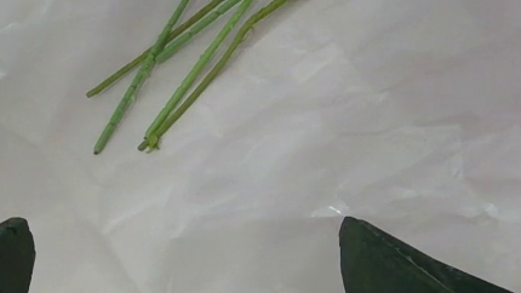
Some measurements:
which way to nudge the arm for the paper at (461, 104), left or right Right.
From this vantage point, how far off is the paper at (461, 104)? 0.270m.
